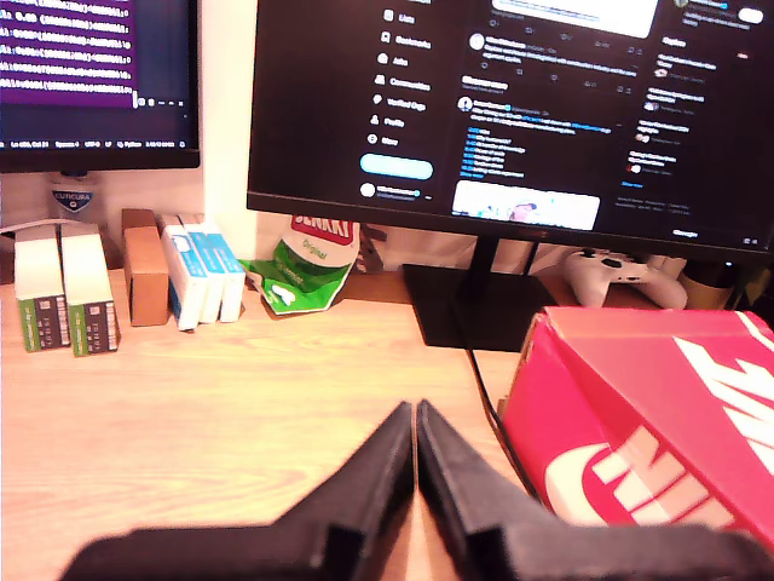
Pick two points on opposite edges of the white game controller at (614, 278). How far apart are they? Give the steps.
Physical size: about 14.5 cm
Edge pixels: (565, 277), (675, 280)
Size in the image = sqrt((675 - 565)^2 + (280 - 277)^2) = 110 px
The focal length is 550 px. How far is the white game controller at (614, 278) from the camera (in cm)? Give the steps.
Distance from the camera = focal length * physical size / size in the image = 550 * 14.5 / 110 = 72.5 cm
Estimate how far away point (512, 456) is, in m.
0.410
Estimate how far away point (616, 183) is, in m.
0.542
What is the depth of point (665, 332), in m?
0.409
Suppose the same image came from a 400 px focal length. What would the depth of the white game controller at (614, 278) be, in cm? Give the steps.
Distance from the camera = focal length * physical size / size in the image = 400 * 14.5 / 110 = 52.7 cm
